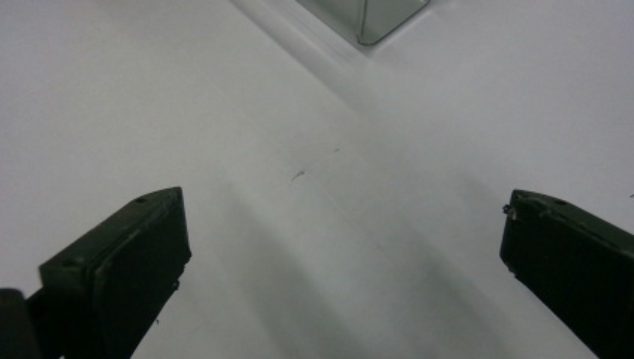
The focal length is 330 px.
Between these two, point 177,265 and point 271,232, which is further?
point 271,232

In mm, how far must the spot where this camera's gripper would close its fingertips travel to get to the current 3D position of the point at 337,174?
23

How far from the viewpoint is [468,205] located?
12.6cm

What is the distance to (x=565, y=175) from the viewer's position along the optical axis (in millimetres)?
129

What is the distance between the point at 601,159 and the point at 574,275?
91 mm

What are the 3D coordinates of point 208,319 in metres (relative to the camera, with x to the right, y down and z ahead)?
(-0.039, 0.050, 0.116)

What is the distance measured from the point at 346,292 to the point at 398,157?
5.8 centimetres

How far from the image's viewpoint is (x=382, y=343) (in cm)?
11.0

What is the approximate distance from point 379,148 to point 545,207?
7.0cm

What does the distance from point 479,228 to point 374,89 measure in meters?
0.074

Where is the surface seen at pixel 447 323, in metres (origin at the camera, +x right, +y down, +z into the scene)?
(0.045, 0.050, 0.111)

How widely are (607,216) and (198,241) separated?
15.7 cm

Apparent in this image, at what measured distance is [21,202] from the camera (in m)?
0.136

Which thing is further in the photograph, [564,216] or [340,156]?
[340,156]

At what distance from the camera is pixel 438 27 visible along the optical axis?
6.27 inches

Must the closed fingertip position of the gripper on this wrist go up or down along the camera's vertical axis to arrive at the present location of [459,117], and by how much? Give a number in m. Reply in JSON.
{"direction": "up", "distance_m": 0.033}

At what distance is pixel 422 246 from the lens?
121 millimetres

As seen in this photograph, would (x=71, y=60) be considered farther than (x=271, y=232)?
Yes

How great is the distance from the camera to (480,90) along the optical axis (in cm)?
14.5

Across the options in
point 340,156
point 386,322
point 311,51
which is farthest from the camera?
point 311,51

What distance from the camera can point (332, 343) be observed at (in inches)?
4.37

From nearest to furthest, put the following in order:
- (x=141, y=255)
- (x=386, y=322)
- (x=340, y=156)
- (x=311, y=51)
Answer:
(x=141, y=255), (x=386, y=322), (x=340, y=156), (x=311, y=51)

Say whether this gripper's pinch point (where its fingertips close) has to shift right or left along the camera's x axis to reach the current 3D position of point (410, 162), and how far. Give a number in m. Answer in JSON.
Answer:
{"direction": "right", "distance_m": 0.030}

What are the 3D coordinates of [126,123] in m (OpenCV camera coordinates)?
(-0.087, -0.025, 0.148)

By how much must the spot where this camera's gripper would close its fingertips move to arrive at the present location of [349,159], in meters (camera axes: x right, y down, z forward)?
(0.005, -0.015, 0.023)

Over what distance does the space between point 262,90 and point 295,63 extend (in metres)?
0.021

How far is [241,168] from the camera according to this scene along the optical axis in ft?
0.448
